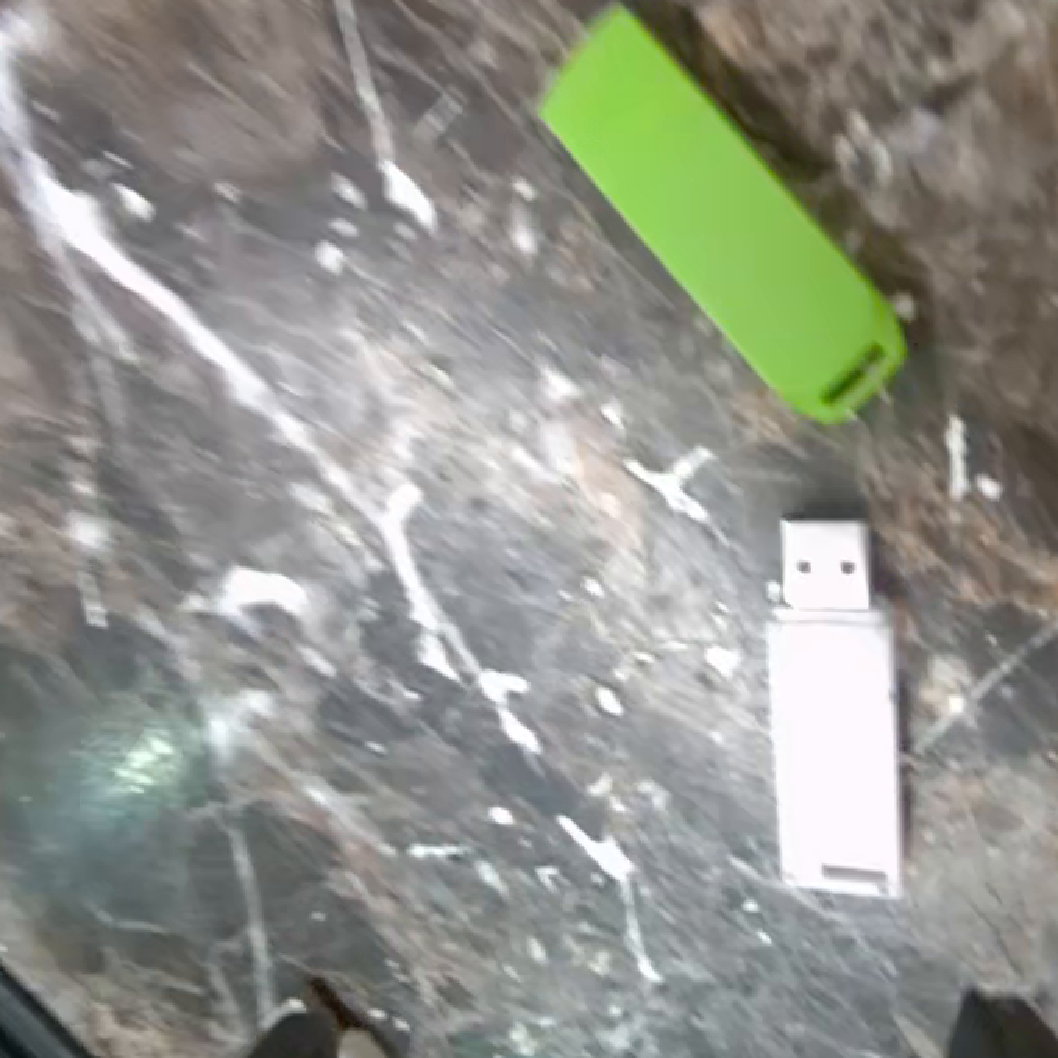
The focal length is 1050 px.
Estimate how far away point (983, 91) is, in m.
0.134
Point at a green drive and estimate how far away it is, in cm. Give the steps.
Location: (721, 213)
Edges: (574, 47), (871, 397)
Size in pixels = √((871 − 574)² + (397 − 47)²) = 459 px
Actual size ≈ 5.9 cm
Depth = focal length × actual size / size in pixels = 1050 × 5.9 / 459 = 13.5 cm
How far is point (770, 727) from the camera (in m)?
0.163
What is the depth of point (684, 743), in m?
0.169
